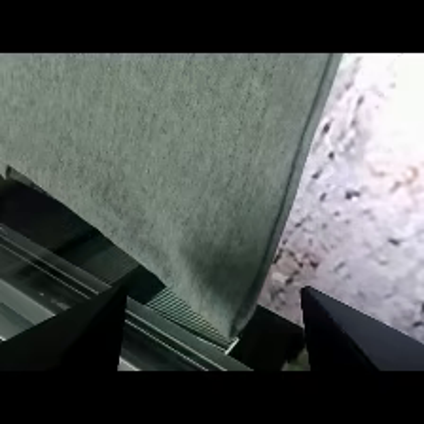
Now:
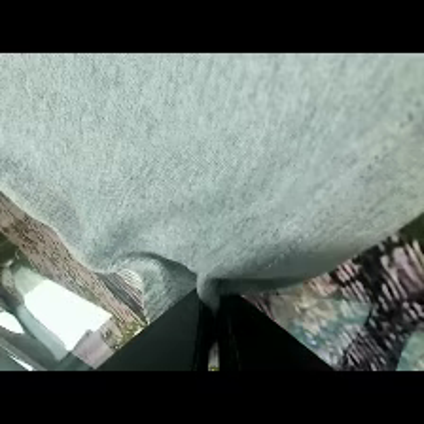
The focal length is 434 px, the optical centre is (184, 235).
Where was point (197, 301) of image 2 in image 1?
on the gripper
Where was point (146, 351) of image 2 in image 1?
on the gripper
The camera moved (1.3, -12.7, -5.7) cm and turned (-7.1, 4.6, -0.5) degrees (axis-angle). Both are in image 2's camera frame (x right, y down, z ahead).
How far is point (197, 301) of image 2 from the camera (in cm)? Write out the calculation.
Match in image 1: it moves with the camera, so can't triangulate
Depth by eye ≈ 14.4 cm
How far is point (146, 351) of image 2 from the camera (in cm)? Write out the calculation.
Match in image 1: it moves with the camera, so can't triangulate
Depth by eye ≈ 10.7 cm
